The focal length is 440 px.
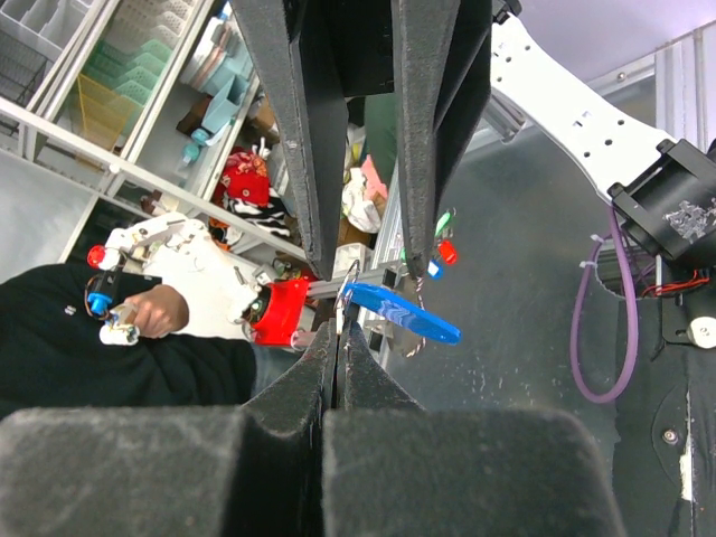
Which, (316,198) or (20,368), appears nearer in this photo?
(316,198)

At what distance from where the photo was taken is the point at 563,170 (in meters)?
0.602

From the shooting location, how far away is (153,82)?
1829mm

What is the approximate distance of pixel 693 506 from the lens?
36.2 cm

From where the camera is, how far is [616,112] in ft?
1.187

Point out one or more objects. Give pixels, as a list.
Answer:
- blue tag [401, 313]

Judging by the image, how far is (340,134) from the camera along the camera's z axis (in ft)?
0.492

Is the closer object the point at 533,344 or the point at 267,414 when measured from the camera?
the point at 267,414

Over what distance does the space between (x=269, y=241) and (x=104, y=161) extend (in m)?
0.712

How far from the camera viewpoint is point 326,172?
0.430ft

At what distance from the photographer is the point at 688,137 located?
1.595 feet

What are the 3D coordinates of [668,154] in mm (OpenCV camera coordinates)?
(240, -91, 339)

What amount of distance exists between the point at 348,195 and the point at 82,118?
1096 millimetres

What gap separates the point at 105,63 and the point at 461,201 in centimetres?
178.2

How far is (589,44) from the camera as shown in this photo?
0.584 metres

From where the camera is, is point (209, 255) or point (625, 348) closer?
point (625, 348)

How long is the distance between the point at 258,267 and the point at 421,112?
2244mm

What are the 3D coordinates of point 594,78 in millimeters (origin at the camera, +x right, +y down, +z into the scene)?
(335, -275, 622)
